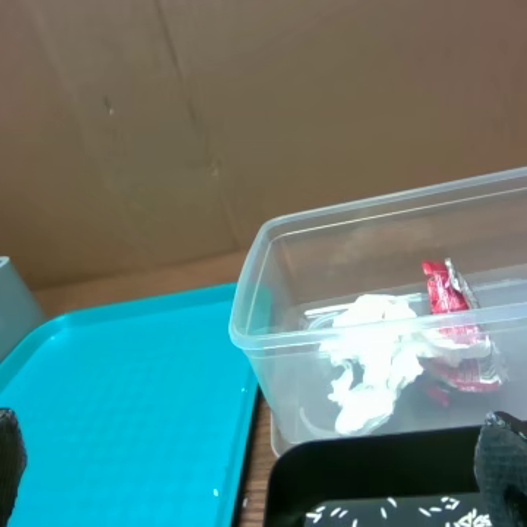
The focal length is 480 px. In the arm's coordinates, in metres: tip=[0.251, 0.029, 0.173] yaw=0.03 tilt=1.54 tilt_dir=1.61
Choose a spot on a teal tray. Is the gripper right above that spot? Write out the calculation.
Teal tray: pixel (126, 385)
Going straight down, the gripper lands: below the picture
Offset right in the picture ≈ -0.170 m
Offset up in the picture ≈ 0.275 m
Picture right, in the arm's axes = (cos(yaw), sin(yaw)) = (cos(0.03), sin(0.03)) = (1.000, 0.030)
Picture up, in the arm's axes = (-sin(yaw), cos(yaw)) = (-0.030, 1.000)
Move = offset right × picture right + offset up × picture up = -0.170 × (1.000, 0.030) + 0.275 × (-0.030, 1.000) = (-0.178, 0.270) m
Target = tip + move = (0.251, 0.029) + (-0.178, 0.270) = (0.073, 0.299) m
Distance to move = √((-0.178)² + 0.270²) = 0.323 m
Lined up (within 0.02 m)? 0.323 ≥ 0.02, so no
